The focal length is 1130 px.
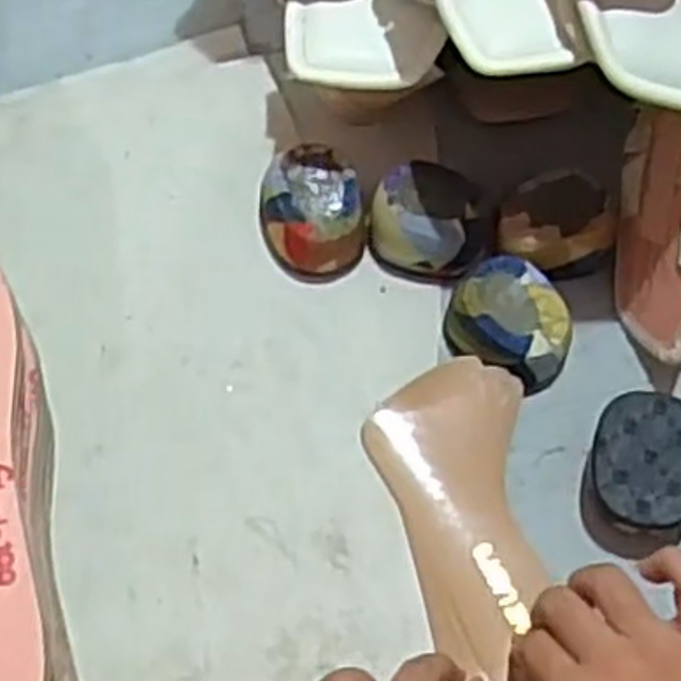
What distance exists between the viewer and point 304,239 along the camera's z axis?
21.77 inches

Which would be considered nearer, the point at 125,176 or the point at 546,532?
the point at 546,532

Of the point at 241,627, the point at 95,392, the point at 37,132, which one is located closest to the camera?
the point at 241,627

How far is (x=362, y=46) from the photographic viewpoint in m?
0.52

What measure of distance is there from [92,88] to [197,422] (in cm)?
21.1

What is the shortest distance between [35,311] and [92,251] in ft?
0.14

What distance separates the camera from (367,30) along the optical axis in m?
0.52

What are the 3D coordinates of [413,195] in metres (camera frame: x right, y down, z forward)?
(0.036, -0.072, 0.556)

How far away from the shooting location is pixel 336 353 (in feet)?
1.83

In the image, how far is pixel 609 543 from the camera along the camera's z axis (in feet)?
1.69

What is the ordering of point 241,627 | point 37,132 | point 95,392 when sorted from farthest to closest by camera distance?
point 37,132
point 95,392
point 241,627

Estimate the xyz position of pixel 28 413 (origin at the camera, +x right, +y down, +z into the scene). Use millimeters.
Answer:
(-132, 31, 488)

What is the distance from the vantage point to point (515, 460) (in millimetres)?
536

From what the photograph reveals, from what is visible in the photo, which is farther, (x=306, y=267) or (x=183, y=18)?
(x=183, y=18)

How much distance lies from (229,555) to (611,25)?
11.13 inches

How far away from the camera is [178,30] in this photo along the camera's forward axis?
652 millimetres

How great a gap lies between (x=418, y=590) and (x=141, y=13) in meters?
0.37

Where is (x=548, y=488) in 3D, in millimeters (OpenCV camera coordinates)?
(98, 70, 531)

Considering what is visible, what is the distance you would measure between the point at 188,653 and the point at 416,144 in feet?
0.94

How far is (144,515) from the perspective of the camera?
526 millimetres

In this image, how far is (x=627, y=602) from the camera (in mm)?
434

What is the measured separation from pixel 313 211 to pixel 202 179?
0.252 ft

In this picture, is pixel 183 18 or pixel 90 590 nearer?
pixel 90 590
